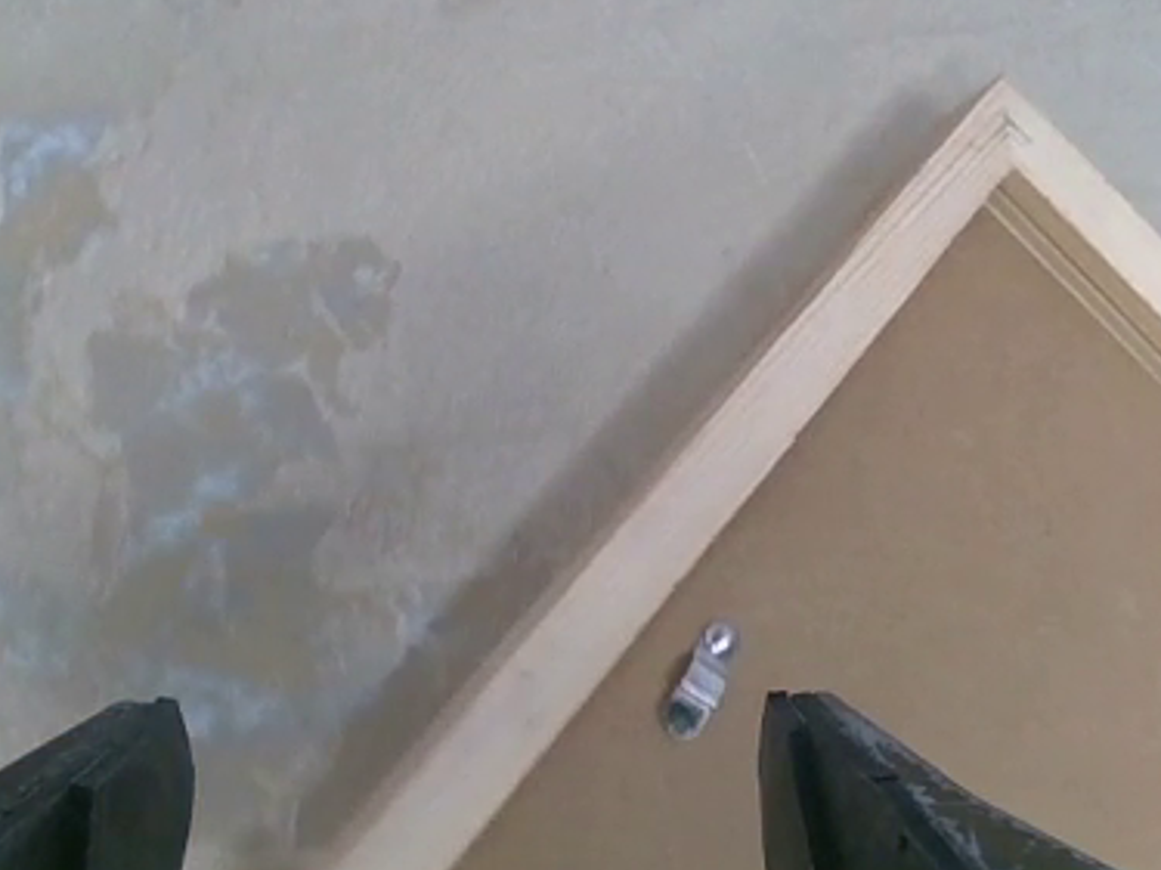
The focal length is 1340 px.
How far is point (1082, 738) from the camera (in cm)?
27.2
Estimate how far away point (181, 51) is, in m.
0.242
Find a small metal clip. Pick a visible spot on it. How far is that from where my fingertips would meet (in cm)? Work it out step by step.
Where the fingertips would meet: at (476, 727), depth: about 14.8 cm
Small metal clip: at (695, 698), depth: about 24.8 cm
Ahead = object depth - fingertip depth = 24.8 - 14.8 = 10.0 cm
Right of the fingertips: about 3.5 cm
Down from the fingertips: about 1.1 cm
Total distance = sqrt(ahead^2 + right^2 + down^2) = sqrt(10.0^2 + 3.5^2 + 1.1^2) = 10.7 cm
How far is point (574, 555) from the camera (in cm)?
24.7
